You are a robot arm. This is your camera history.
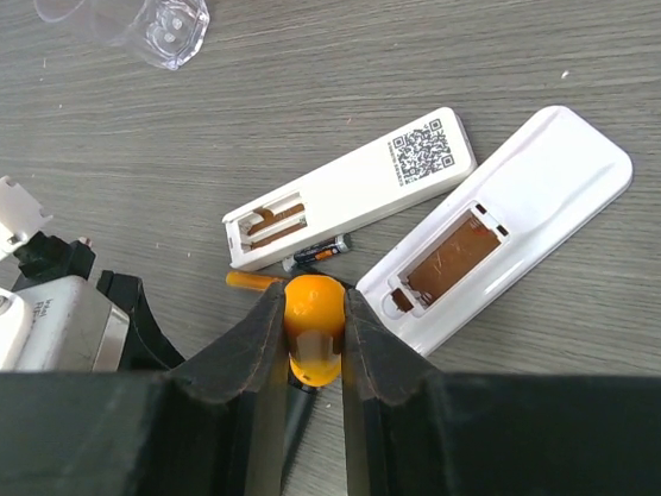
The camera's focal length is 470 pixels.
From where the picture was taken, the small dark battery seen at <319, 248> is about 26 cm away.
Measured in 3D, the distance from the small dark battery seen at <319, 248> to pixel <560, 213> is 12 cm.
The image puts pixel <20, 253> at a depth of 14 cm.
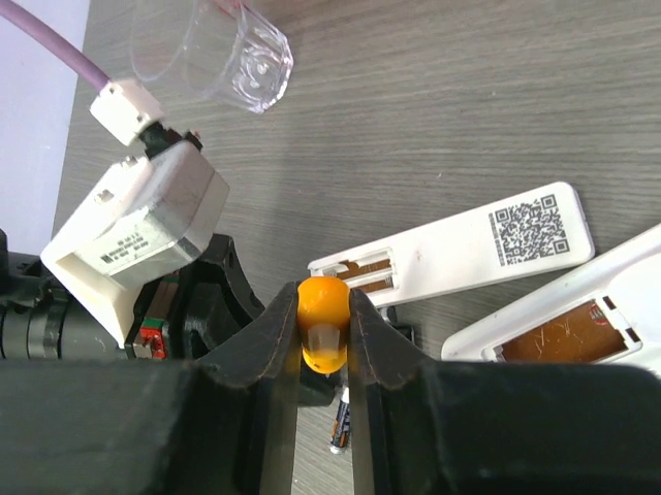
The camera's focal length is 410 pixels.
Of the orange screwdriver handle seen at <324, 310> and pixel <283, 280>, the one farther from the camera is pixel <283, 280>.
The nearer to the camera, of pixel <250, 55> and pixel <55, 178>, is pixel <250, 55>.
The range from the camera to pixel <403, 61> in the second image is 25 cm.
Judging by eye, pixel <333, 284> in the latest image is 11 cm from the camera.
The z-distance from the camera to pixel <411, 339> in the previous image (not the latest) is 22 cm.
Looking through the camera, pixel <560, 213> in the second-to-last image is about 19 cm away.
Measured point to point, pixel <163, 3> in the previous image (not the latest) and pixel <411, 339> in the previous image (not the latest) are 27 cm apart.
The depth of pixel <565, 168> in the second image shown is 19 cm.
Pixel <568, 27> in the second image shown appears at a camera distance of 19 cm.
